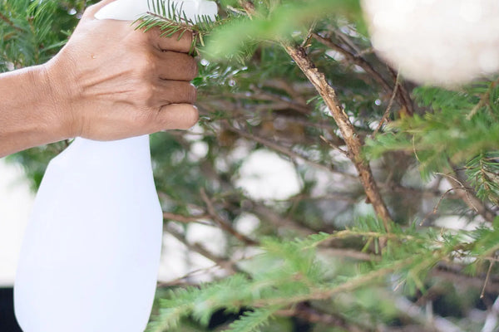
The thin twig at (343, 129) is roughly 0.4 inches across.
